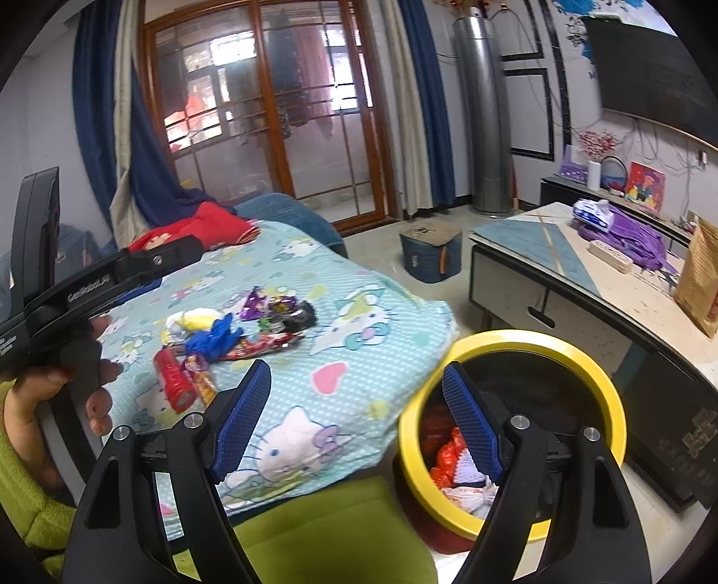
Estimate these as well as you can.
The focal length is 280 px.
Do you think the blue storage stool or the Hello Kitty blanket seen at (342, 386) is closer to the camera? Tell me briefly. That's the Hello Kitty blanket.
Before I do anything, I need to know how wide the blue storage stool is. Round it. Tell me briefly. Looks like 12 inches.
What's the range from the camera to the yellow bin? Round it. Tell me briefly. That's 13 inches.
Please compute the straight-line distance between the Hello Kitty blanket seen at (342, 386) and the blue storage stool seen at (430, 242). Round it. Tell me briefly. Somewhere around 45 inches.
